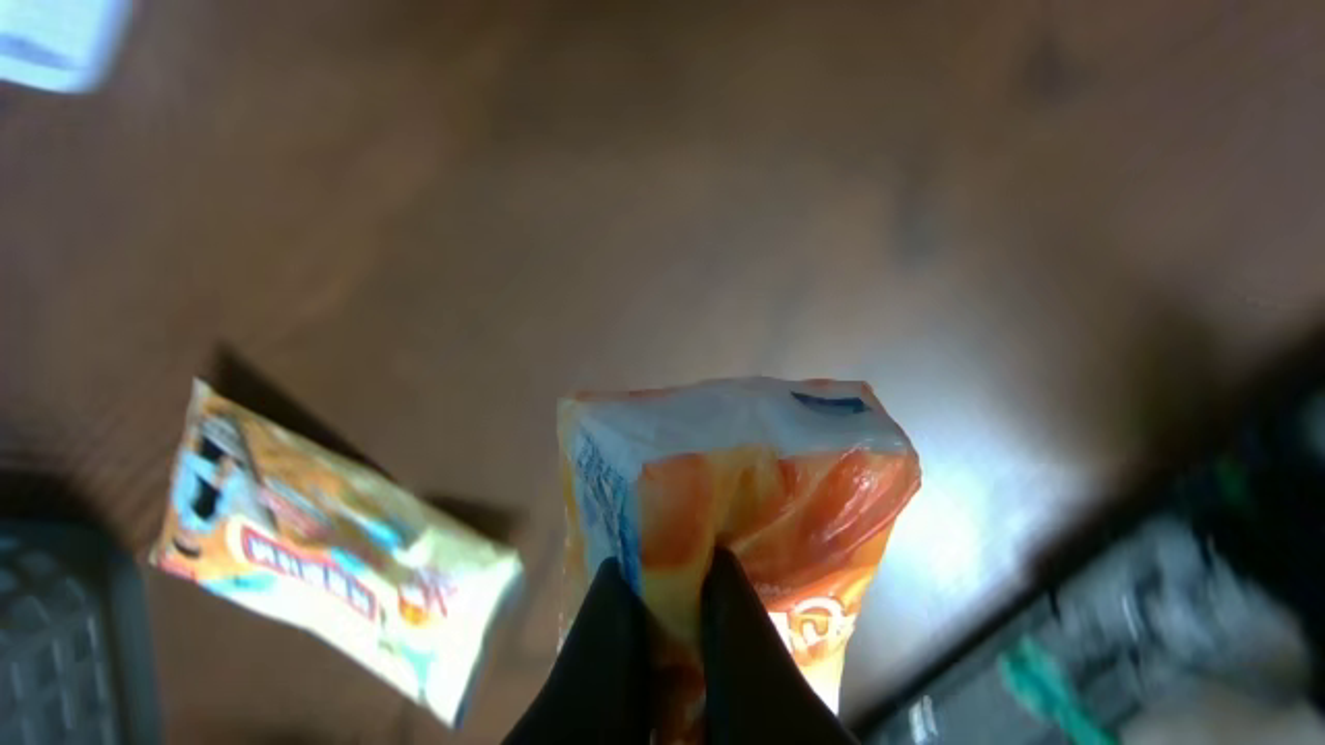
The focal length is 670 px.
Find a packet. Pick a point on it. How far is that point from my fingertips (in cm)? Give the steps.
Where the fingertips would meet: pixel (654, 616), depth: about 9.5 cm
Packet: pixel (297, 534), depth: about 36.1 cm
Ahead = object depth - fingertip depth = 36.1 - 9.5 = 26.6 cm
Right of the fingertips: about -19.4 cm
Down from the fingertips: about 5.5 cm
Straight-line distance = sqrt(ahead^2 + right^2 + down^2) = sqrt(26.6^2 + (-19.4)^2 + 5.5^2) = 33.4 cm
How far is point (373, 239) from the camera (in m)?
0.37
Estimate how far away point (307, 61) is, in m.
0.36
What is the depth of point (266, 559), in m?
0.38
